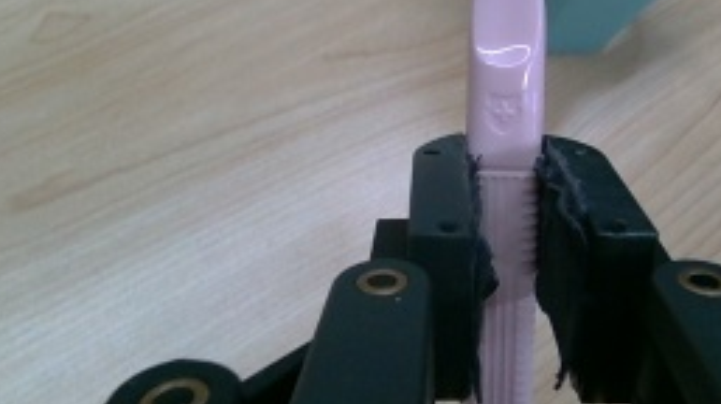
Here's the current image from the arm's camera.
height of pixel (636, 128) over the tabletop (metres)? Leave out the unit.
0.000
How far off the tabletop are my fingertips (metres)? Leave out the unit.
0.108
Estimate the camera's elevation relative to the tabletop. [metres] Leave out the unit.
0.206
